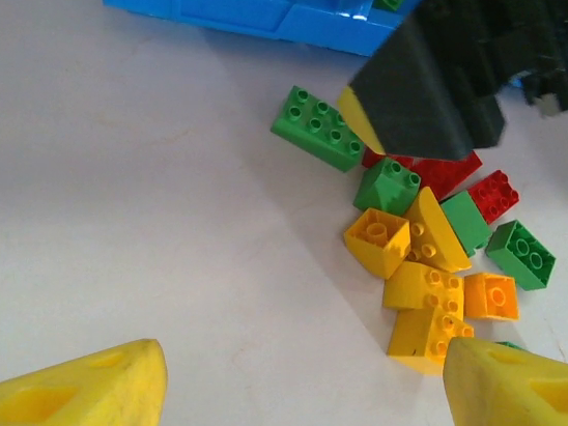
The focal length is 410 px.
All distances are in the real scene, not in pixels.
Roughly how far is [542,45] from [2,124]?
10.15 inches

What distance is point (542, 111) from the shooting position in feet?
0.481

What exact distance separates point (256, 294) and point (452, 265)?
0.432 ft

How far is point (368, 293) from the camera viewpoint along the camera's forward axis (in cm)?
27.5

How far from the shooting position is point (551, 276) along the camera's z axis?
0.344m

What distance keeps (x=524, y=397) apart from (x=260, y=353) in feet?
0.620

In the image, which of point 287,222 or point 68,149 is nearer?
point 68,149

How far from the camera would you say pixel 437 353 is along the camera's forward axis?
0.759 feet

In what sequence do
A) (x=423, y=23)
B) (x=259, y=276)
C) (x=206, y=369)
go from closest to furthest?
(x=423, y=23) < (x=206, y=369) < (x=259, y=276)

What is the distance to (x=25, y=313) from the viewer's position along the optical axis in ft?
0.666

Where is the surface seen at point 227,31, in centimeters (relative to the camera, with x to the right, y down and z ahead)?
(-4.1, -13.4, 29.9)

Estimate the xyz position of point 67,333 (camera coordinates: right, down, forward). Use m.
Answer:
(-0.108, 0.060, 0.207)

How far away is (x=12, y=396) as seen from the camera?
7.0 centimetres

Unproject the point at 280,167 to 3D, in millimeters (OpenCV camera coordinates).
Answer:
(-2, -31, 280)

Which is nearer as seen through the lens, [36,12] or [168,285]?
[168,285]

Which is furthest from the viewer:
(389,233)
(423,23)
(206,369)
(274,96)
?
(274,96)

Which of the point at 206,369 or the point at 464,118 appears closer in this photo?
the point at 464,118

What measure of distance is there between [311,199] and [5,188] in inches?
6.98

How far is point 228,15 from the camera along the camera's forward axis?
0.261 m

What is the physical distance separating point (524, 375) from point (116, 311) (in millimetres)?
198

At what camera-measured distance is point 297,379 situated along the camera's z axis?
240 mm

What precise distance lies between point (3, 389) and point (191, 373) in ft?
0.525

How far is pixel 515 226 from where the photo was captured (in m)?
0.313
